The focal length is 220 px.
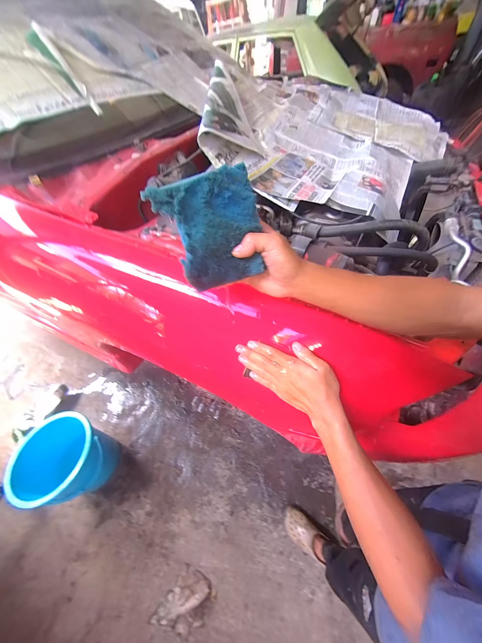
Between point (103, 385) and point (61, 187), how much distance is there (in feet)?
3.983

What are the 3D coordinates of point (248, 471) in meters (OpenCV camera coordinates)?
(0.035, 0.707, 1.027)

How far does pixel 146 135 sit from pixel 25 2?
449 millimetres

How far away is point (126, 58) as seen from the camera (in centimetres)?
62.2

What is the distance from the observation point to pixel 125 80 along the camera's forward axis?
1.976ft

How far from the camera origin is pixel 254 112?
761mm

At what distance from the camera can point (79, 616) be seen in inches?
31.56

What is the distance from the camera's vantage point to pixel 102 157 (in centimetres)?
54.5

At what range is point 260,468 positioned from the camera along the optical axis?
1029mm

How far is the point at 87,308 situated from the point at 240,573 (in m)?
1.096

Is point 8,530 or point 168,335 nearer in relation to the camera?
point 168,335

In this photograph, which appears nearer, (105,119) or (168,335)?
(168,335)

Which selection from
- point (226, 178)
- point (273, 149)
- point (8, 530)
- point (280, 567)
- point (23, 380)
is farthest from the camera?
point (23, 380)

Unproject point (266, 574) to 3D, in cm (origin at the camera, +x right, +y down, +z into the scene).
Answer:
(9.4, 94.6, 81.5)

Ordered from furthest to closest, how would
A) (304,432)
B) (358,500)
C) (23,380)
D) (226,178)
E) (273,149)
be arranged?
(23,380)
(273,149)
(304,432)
(358,500)
(226,178)

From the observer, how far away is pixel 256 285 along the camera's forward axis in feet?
0.963

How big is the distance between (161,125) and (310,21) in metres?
2.163

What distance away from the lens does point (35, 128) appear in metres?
0.502

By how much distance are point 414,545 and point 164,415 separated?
1.199 metres

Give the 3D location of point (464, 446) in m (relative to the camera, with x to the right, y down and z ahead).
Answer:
(0.419, 0.234, 0.409)

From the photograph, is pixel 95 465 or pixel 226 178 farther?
pixel 95 465

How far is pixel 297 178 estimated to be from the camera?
62.5cm

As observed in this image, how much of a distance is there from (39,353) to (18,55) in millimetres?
1613
